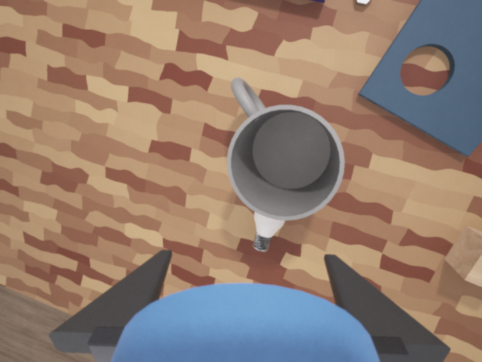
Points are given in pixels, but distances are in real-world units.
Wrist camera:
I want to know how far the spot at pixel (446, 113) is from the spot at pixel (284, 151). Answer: roughly 14.2 cm
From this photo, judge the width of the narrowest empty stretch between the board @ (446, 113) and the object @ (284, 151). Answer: roughly 3.9 cm
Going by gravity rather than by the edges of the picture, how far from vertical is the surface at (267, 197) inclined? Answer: roughly 0 degrees
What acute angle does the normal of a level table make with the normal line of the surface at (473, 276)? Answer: roughly 0 degrees
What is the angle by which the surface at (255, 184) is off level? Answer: roughly 90 degrees
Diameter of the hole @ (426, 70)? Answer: roughly 4.1 cm
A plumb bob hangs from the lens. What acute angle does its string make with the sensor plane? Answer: roughly 72 degrees
